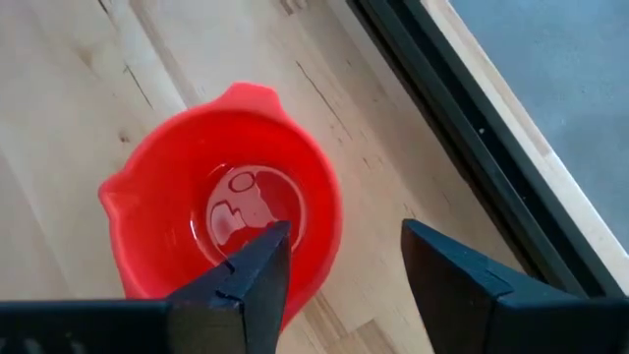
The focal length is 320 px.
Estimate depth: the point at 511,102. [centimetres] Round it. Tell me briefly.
15 cm, roughly.
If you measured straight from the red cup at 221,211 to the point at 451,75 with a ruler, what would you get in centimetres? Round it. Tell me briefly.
Looks like 12 cm.
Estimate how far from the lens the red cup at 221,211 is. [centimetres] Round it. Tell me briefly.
14 cm from the camera.
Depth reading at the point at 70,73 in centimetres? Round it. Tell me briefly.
Estimated at 16 cm.
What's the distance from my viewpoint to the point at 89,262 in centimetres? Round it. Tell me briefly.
The camera is 15 cm from the point at 89,262.
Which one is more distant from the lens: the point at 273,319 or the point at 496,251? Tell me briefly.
The point at 496,251 lies farther out.
